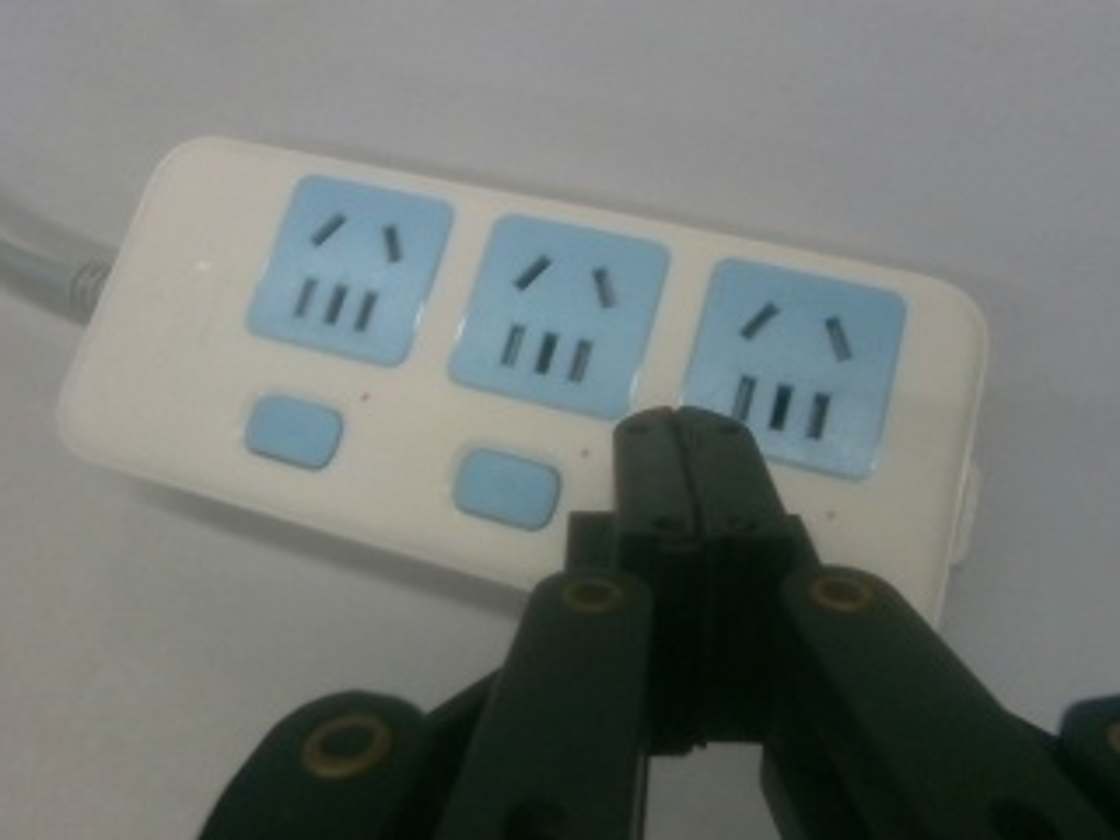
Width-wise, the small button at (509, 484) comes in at 11mm.
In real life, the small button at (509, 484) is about 17mm long.
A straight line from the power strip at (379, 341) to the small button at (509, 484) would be 37mm long.
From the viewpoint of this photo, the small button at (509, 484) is 131mm away.
